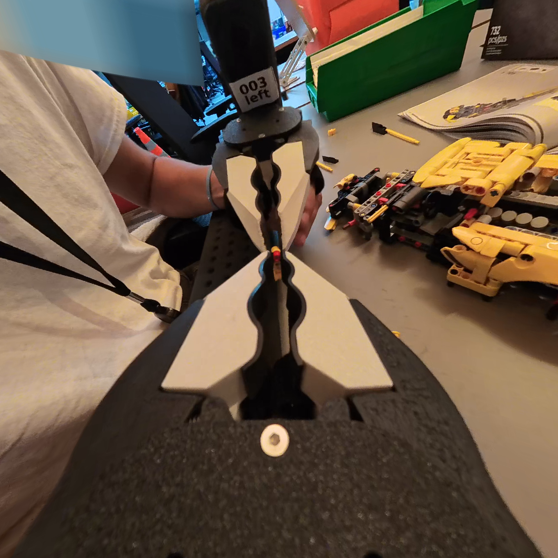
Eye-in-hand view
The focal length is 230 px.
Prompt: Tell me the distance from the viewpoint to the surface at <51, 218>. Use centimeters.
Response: approx. 21.6cm

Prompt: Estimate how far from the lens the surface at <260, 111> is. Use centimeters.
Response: approx. 22.1cm

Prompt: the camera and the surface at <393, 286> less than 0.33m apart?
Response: yes

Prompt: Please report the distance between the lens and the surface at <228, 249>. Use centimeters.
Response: approx. 29.5cm

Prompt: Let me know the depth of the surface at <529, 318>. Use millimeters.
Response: approx. 155mm

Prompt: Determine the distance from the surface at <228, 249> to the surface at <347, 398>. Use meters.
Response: approx. 0.256m

